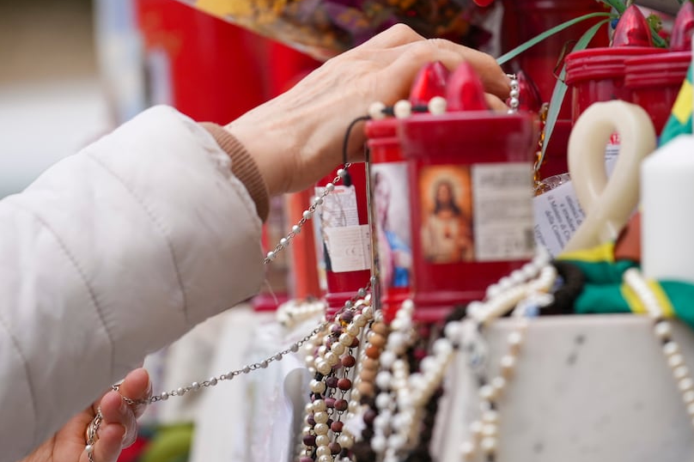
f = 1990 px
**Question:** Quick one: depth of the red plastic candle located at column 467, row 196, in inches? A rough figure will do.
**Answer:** The camera is 45 inches from the red plastic candle located at column 467, row 196.

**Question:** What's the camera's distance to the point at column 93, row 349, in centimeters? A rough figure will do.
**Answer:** Looks like 126 centimeters.

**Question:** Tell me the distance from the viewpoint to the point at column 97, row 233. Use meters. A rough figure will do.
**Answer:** I'd estimate 1.26 meters.

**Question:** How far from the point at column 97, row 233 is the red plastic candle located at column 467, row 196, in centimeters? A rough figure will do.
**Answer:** I'd say 26 centimeters.

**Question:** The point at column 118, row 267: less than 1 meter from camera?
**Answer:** no

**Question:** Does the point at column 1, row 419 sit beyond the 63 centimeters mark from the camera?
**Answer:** yes

